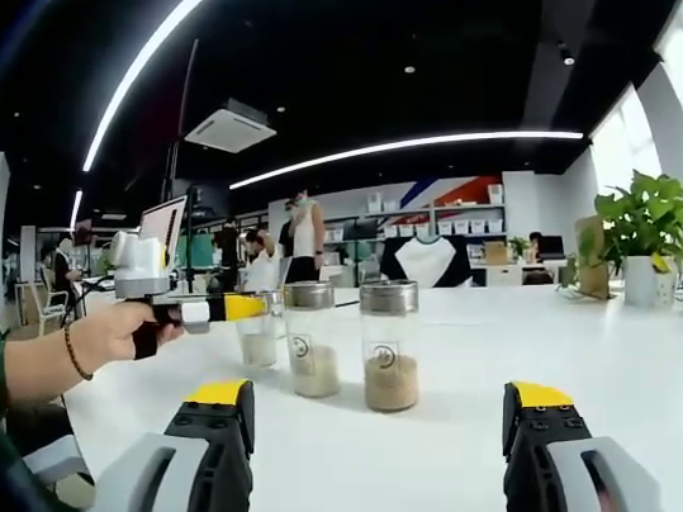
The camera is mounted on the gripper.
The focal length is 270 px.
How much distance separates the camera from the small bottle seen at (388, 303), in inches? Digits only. 8.8
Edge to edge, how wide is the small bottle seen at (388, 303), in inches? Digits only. 1.8
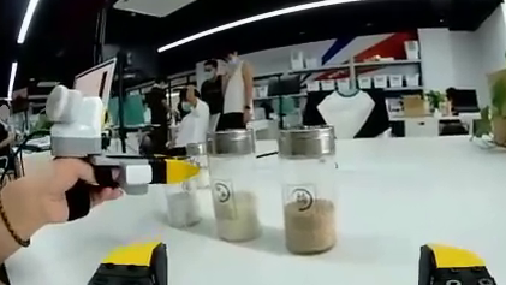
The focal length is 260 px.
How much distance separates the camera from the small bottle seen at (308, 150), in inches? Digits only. 8.6
